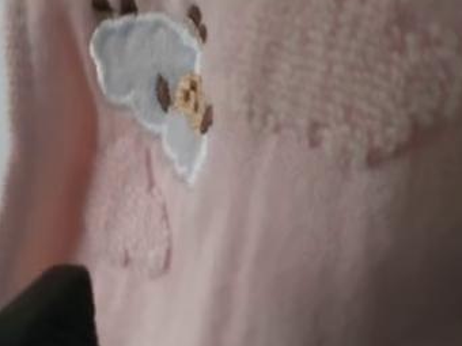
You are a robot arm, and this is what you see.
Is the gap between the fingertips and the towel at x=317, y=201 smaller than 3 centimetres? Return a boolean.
true
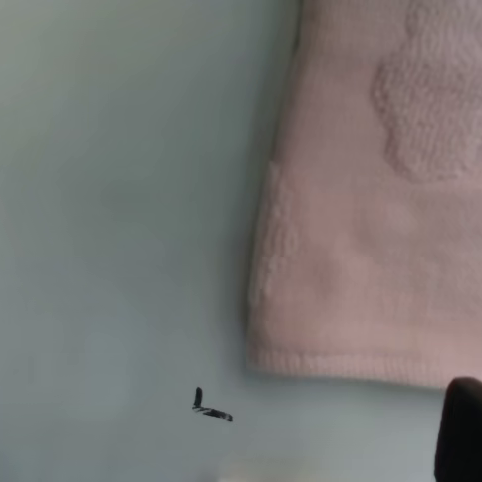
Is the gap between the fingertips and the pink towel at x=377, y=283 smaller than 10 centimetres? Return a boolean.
true
